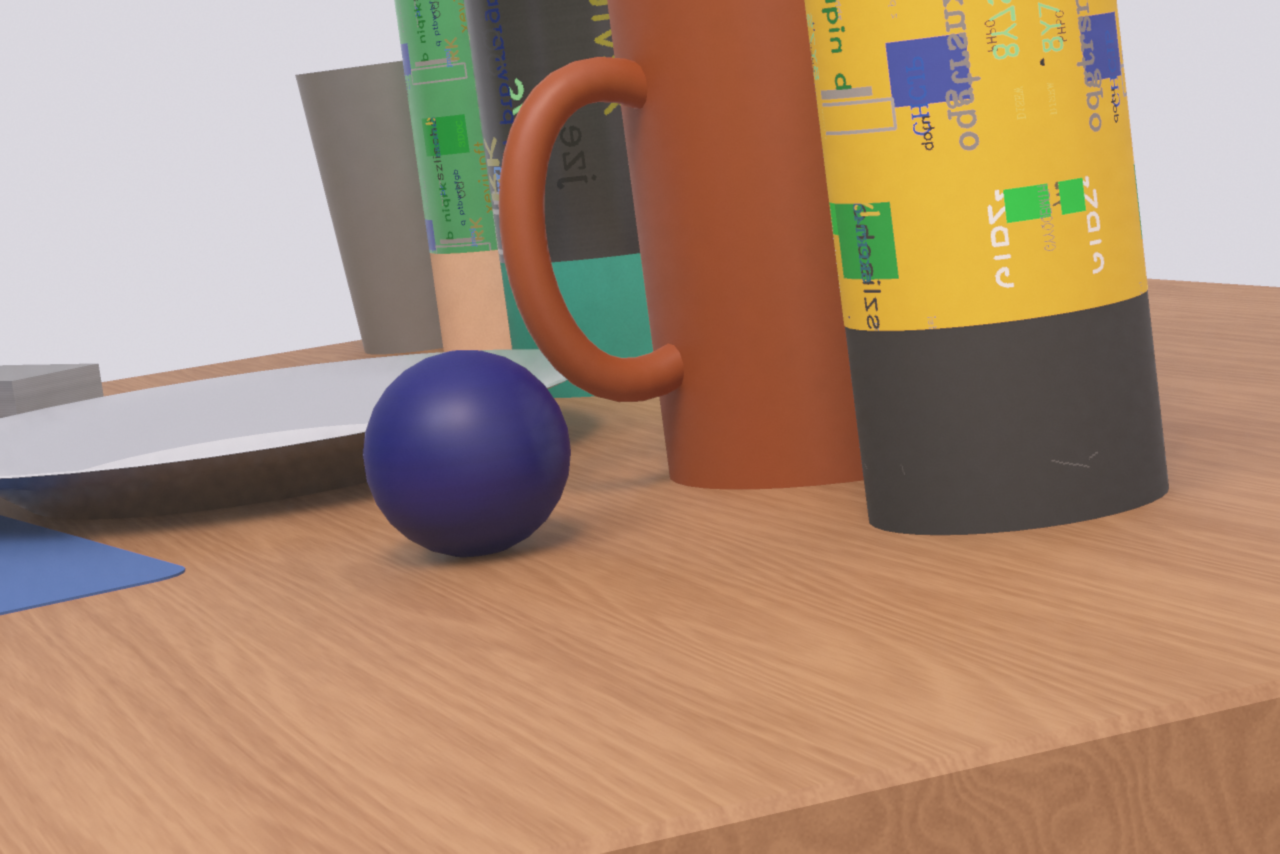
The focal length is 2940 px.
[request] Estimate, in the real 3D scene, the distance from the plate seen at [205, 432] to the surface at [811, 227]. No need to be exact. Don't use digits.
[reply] Twenty-six centimetres.
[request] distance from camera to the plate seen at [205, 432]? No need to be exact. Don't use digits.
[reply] Eighty-three centimetres.
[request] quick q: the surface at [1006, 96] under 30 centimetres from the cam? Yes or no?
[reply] No.
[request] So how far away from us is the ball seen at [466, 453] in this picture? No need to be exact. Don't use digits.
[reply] Fifty-nine centimetres.
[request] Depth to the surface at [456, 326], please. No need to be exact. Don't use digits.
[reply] Ninety-six centimetres.
